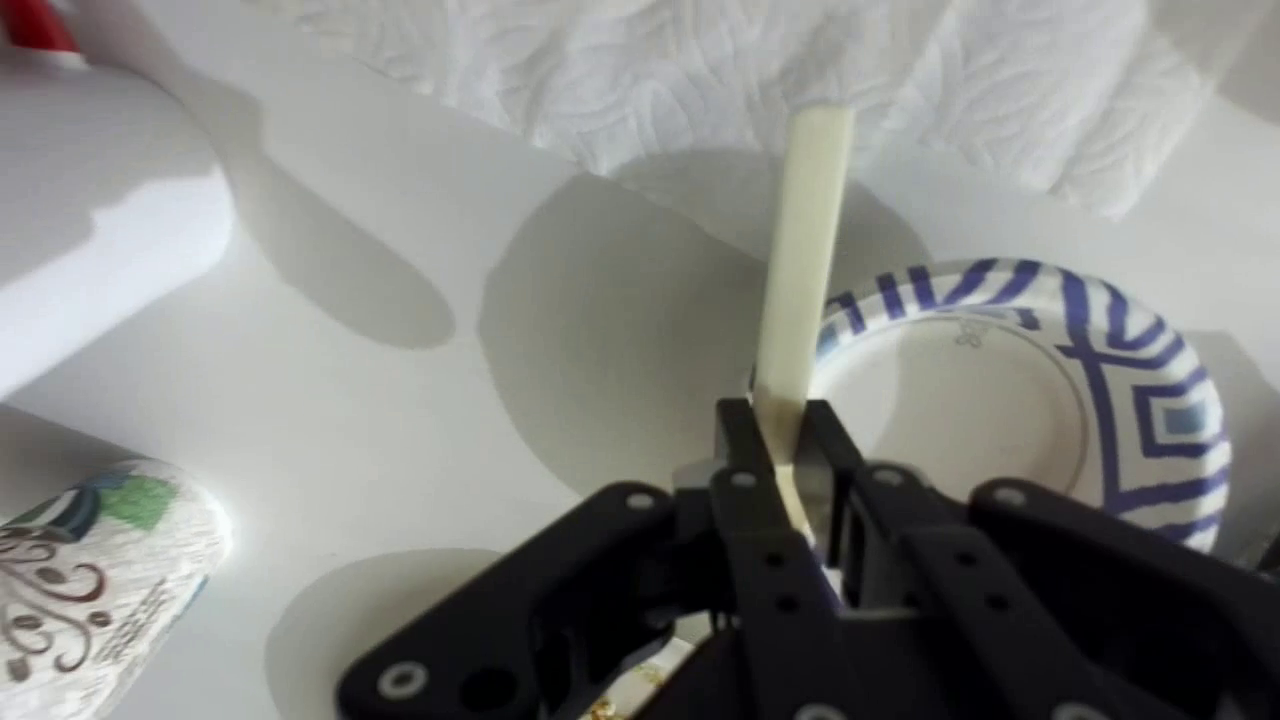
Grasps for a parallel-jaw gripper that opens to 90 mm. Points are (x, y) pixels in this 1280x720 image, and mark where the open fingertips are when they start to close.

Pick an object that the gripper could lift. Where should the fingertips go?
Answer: [[1012, 367], [1144, 247]]

